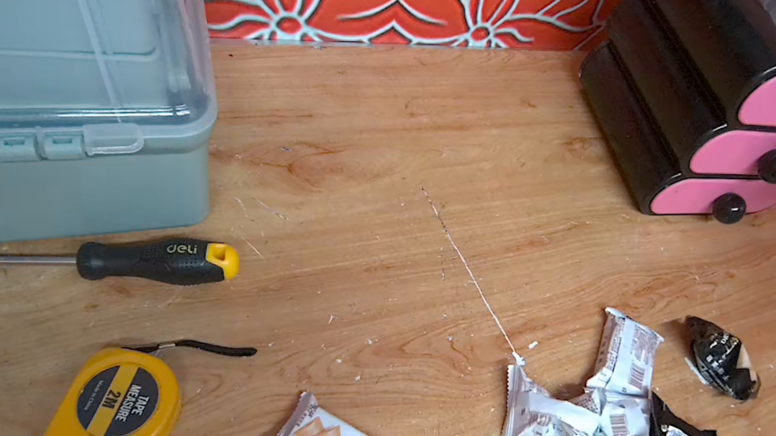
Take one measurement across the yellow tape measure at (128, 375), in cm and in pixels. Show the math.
Physical size ≈ 6.2 cm
Opposite edges: (103, 350), (175, 424)
Apparent size = √((175 − 103)² + (424 − 350)²) = 103 px
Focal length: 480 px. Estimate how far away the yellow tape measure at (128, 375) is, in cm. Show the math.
Depth = focal length × physical size ÷ apparent size = 480 × 6.2 ÷ 103 = 28.9 cm
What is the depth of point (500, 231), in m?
0.451
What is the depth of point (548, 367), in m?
0.394
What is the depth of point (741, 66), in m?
0.402
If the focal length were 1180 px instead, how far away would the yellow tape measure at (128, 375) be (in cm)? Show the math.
Depth = focal length × physical size ÷ apparent size = 1180 × 6.2 ÷ 103 = 71.0 cm
